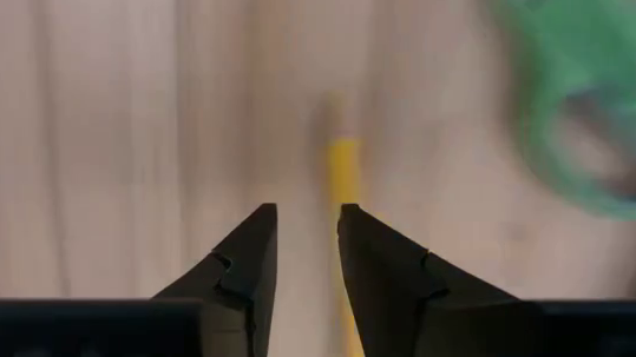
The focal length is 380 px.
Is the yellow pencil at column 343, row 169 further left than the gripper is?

nope

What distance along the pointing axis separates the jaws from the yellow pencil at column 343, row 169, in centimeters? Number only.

1.9

